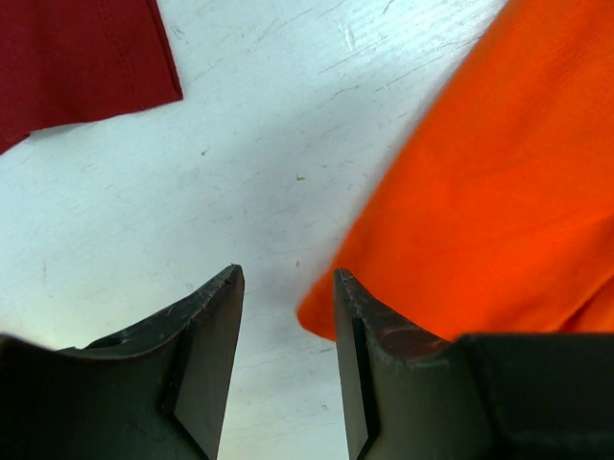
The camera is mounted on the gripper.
* **the surface at x=318, y=278 observed depth:** 0.188 m
* **the surface at x=136, y=308 farther than the surface at x=430, y=93 by:** 0.075 m
* **the surface at x=311, y=119 to the surface at x=342, y=34 dist:** 0.035 m
* **nearest pick (the surface at x=342, y=34, the surface at x=46, y=324):** the surface at x=342, y=34
* **depth of the surface at x=371, y=248:** 0.172 m
* **the surface at x=318, y=278 ↔ the surface at x=371, y=248 distance:** 0.033 m
